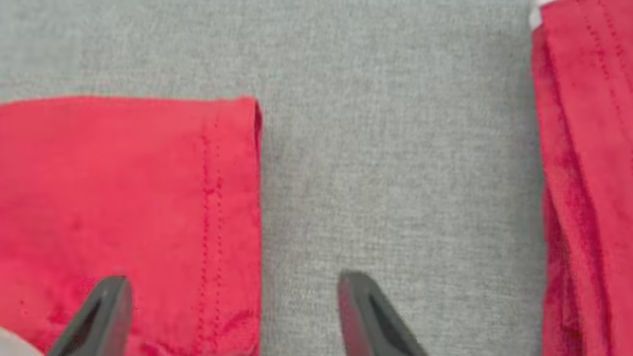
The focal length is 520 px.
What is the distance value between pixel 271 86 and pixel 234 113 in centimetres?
5.1

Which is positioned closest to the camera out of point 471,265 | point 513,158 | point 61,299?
point 61,299

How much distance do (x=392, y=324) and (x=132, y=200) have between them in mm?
100

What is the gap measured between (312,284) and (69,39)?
167mm

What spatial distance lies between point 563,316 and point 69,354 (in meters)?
0.142

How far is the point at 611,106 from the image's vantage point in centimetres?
17.6

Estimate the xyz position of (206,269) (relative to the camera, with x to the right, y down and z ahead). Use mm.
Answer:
(-33, 27, 153)

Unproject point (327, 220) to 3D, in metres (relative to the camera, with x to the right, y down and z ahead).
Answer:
(0.004, 0.015, 0.189)

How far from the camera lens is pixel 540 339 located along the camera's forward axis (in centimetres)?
16.8

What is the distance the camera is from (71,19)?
248mm

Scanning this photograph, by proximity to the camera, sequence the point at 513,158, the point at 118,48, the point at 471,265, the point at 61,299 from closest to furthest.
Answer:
the point at 61,299 < the point at 471,265 < the point at 513,158 < the point at 118,48

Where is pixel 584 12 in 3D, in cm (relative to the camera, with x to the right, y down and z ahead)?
(8.3, -5.1, 19.0)

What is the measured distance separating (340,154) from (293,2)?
84 millimetres

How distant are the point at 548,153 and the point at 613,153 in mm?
17

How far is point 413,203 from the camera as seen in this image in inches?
7.52

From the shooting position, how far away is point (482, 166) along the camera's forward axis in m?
0.198

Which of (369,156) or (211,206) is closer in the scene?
(211,206)

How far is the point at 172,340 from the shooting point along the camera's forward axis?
0.464ft

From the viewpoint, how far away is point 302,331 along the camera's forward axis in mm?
169

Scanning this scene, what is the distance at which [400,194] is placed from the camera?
7.61 inches

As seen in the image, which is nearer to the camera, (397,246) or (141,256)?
(141,256)

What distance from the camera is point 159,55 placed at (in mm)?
232

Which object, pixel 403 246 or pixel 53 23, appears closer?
pixel 403 246
